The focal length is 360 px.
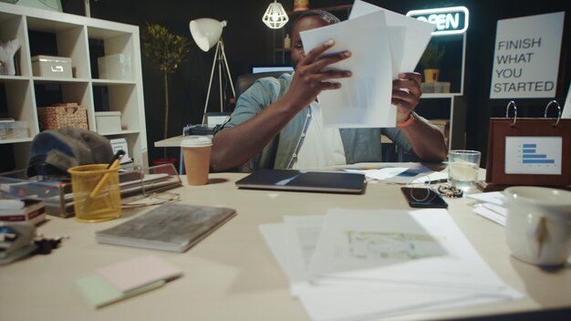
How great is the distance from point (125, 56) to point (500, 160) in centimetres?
267

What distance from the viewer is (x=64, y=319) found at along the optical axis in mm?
387

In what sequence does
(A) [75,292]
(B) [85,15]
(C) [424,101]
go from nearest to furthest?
(A) [75,292], (B) [85,15], (C) [424,101]

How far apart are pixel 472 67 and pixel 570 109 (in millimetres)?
2813

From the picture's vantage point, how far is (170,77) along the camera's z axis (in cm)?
362

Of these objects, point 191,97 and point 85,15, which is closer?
point 85,15

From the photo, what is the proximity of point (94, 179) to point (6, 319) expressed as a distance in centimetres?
36

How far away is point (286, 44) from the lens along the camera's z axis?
4457 mm

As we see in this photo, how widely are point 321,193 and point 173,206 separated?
359 mm

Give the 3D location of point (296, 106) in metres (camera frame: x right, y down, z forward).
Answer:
(0.04, -0.18, 1.16)

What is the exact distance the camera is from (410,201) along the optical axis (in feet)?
2.60

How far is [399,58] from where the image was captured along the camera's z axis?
972 millimetres

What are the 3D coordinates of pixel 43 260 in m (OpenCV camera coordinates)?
(-0.37, 0.15, 0.54)

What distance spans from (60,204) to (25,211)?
0.07 metres

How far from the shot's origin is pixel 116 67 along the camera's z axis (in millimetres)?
2750

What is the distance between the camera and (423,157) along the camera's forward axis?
4.73 ft

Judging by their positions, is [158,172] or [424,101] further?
[424,101]

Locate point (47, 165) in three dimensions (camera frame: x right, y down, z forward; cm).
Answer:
(-58, 1, 87)

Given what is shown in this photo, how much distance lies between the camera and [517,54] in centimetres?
306

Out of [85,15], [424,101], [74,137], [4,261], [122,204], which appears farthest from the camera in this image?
[424,101]

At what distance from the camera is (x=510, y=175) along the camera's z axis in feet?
2.97

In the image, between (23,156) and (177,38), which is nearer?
(23,156)

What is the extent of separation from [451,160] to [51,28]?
8.84ft
